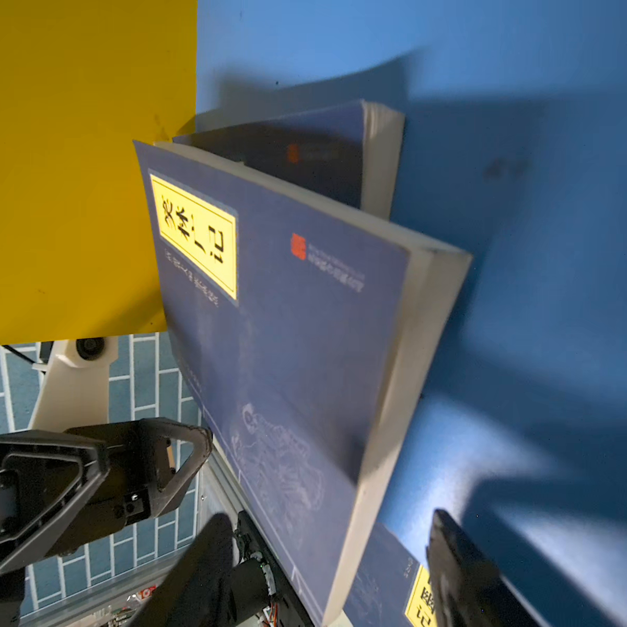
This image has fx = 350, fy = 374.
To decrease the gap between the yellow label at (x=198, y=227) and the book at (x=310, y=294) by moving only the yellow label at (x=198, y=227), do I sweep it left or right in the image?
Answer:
Right.
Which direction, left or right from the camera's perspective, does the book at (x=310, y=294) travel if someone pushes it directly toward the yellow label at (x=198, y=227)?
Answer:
Left.
